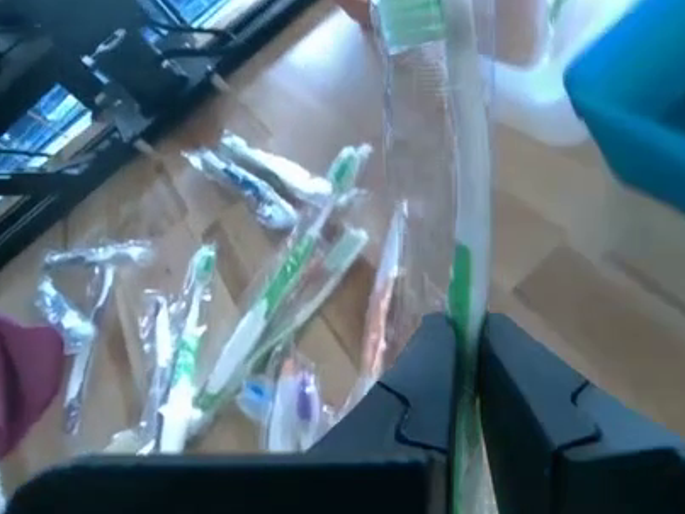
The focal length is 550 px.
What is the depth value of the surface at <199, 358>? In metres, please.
0.368 m

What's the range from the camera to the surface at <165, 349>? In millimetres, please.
376 mm

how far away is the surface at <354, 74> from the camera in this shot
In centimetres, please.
48.3 cm

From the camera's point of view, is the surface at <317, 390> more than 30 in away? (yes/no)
No

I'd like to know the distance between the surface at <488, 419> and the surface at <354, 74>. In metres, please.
0.439 m

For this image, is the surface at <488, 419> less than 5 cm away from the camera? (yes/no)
No

